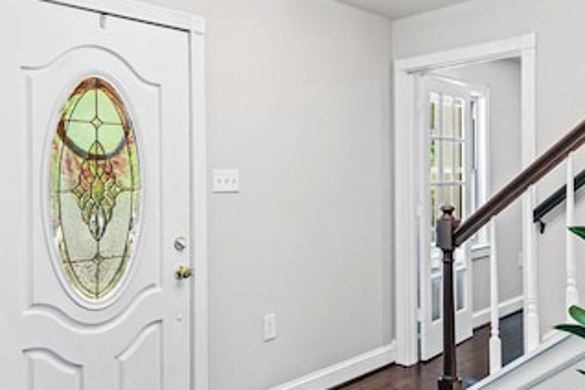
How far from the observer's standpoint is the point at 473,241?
199 inches

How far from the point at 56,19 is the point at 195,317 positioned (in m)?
1.49

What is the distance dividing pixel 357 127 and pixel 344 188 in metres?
0.42

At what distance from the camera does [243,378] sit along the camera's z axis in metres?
3.16

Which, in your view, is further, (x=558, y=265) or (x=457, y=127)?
(x=457, y=127)

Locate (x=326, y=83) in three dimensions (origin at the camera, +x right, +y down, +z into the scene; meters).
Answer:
(0.21, -0.69, 3.59)

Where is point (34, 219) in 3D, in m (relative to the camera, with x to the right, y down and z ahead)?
(-1.02, 0.10, 2.35)

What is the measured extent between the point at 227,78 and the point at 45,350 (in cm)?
153

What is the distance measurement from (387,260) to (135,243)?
77.2 inches

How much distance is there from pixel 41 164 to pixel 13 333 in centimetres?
66

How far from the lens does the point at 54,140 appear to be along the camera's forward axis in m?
2.40

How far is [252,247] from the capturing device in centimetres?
319

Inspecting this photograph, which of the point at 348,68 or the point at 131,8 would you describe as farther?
the point at 348,68

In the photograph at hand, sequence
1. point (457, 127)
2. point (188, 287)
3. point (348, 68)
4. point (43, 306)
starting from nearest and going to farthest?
1. point (43, 306)
2. point (188, 287)
3. point (348, 68)
4. point (457, 127)

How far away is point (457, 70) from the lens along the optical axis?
4.70 metres

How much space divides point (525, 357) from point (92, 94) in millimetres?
2053

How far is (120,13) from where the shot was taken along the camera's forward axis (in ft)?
8.44

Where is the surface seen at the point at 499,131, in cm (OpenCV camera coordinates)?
(190, -58, 529)

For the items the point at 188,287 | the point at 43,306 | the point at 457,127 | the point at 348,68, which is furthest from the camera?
the point at 457,127

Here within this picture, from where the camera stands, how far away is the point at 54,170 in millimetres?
2410

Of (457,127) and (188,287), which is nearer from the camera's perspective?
(188,287)

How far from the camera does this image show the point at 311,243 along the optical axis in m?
3.52

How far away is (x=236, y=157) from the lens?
3093mm
